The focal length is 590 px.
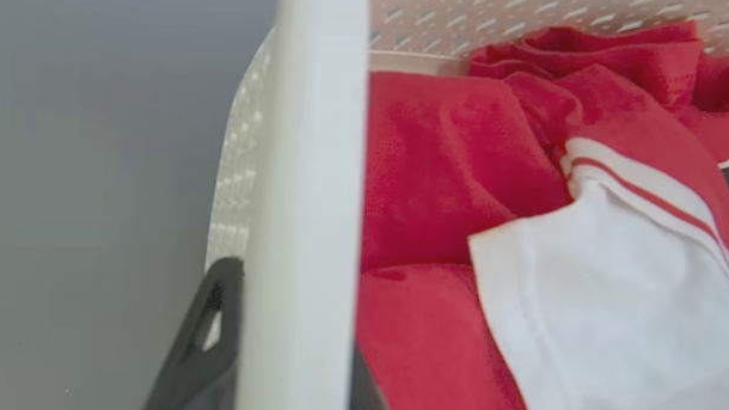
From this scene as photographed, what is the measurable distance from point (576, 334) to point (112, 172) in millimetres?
145

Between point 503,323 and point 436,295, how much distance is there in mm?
21

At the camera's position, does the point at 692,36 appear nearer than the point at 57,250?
No

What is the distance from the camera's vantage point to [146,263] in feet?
0.61

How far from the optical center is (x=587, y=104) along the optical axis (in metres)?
0.19

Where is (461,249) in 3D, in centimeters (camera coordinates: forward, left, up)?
(16.7, -2.6, -1.2)

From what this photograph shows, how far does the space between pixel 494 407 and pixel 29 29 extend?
6.89 inches

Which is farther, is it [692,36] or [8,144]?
[692,36]

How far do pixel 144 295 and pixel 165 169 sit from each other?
4.3cm

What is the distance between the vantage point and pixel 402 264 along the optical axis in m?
0.17

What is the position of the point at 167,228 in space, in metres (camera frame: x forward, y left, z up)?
(0.189, 0.065, -0.008)

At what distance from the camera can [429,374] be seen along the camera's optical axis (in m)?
0.15

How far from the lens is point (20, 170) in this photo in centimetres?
16.6

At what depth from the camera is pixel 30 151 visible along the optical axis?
167 millimetres

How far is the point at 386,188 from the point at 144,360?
3.89 inches

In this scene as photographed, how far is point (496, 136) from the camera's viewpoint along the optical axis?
0.563 ft

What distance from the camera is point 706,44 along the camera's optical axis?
224 mm

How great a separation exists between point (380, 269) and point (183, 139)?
81 millimetres

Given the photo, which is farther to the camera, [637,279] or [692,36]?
[692,36]

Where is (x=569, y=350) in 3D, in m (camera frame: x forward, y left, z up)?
(0.170, -0.055, -0.040)

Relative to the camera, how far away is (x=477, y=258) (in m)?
0.16
